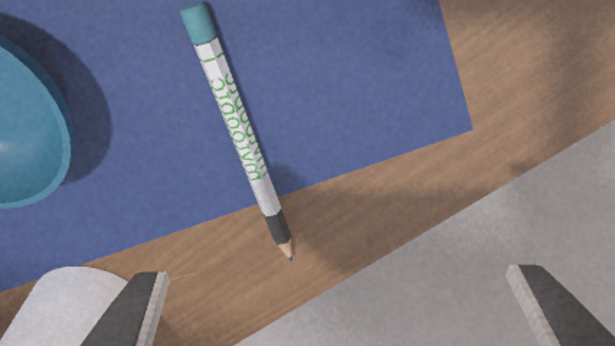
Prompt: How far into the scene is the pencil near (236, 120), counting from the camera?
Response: 0.200m

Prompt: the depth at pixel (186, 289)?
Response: 0.279m

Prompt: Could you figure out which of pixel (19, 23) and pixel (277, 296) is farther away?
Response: pixel (277, 296)

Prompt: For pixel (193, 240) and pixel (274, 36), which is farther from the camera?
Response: pixel (193, 240)

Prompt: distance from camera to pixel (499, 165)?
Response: 0.226m

